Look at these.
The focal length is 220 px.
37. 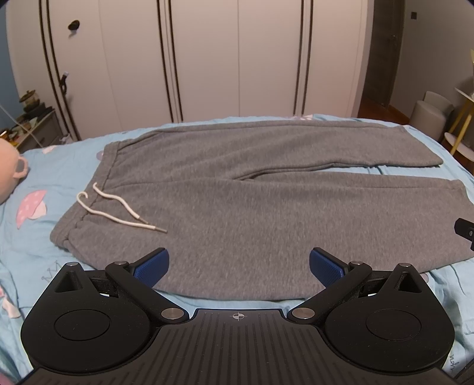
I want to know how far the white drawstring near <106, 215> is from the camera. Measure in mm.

359

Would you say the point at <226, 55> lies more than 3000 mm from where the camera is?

No.

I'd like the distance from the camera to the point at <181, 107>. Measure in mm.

1462

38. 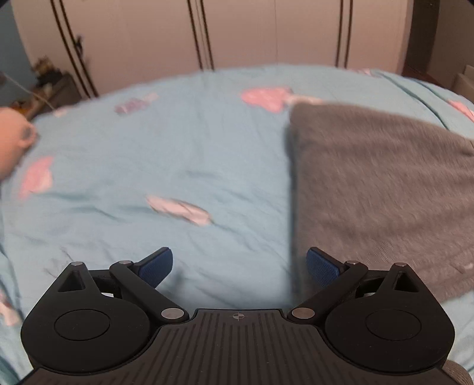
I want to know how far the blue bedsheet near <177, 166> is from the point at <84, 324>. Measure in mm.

269

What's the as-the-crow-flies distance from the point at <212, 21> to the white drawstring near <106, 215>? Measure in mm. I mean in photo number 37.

1366

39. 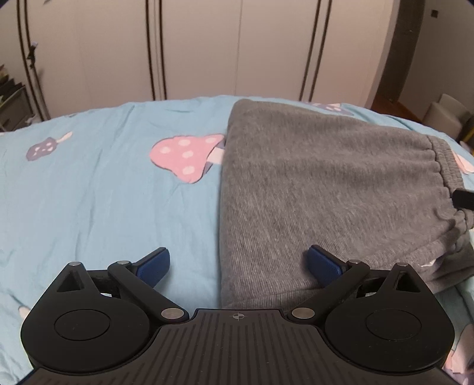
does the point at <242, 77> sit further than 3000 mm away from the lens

No.

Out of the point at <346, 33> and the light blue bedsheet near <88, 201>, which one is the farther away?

point at <346, 33>

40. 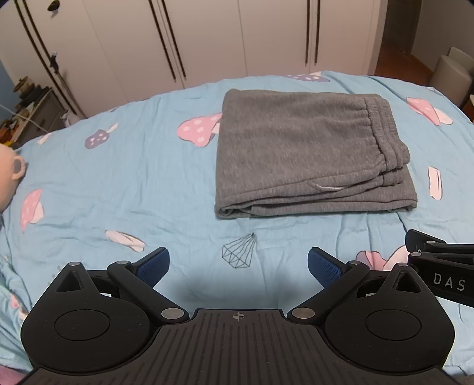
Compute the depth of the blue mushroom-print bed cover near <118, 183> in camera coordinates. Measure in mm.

406

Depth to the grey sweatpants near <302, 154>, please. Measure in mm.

322

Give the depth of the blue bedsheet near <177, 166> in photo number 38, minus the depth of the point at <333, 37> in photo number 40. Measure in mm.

-719

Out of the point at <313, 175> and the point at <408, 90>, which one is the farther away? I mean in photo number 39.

point at <408, 90>

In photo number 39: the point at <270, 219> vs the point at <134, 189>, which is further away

point at <134, 189>

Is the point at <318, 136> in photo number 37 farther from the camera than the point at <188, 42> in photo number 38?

No.

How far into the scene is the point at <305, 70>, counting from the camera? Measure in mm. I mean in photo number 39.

1077

